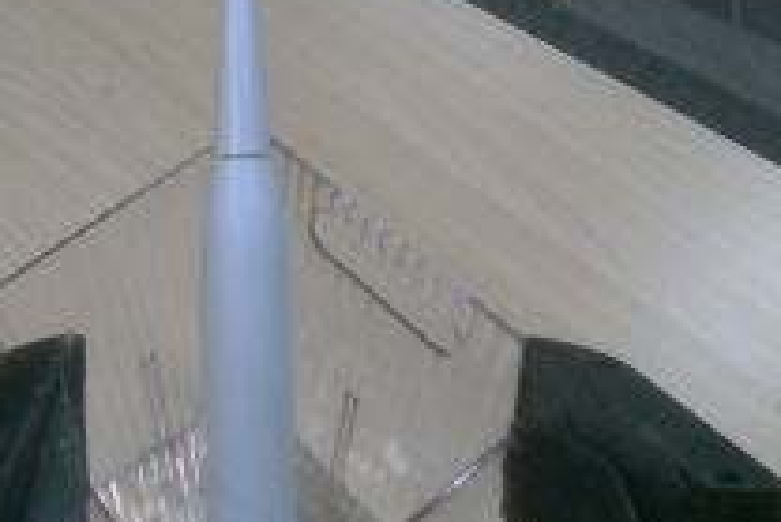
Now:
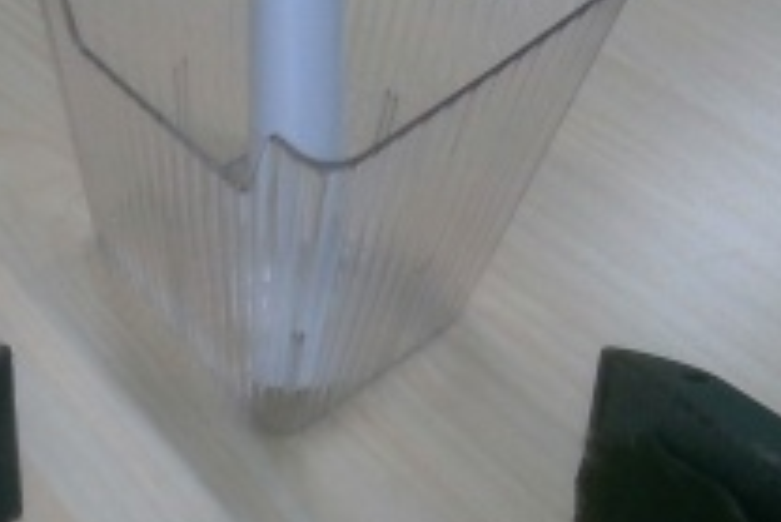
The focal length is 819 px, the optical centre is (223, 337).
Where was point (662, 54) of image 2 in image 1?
[653, 267]
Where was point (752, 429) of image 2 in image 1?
on the gripper
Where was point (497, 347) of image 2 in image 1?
out of view
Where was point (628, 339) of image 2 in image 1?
out of view
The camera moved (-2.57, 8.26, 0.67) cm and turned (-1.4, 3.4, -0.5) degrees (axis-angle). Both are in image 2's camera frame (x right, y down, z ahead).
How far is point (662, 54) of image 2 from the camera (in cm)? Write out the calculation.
Same point in image 1: (653, 267)
Lens distortion: small
Without the rotation = (653, 267) rotated by (1.4, -3.4, 0.5) degrees = (594, 253)
Disparity in y = 253 − 54 = 199 px
Pixels from centre = 253 − 337 = -84 px
Depth = (focal length × move down − pixels from centre × move ahead) ÷ disparity = (819 × 8.26 − (-84) × 0.67) ÷ 199 = (6764.94 − (-56.28)) ÷ 199 = 6821.22 ÷ 199 = 34.3 cm
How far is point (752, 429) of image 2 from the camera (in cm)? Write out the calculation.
Same point in image 1: it moves with the camera, so can't triangulate
Depth by eye ≈ 7.5 cm
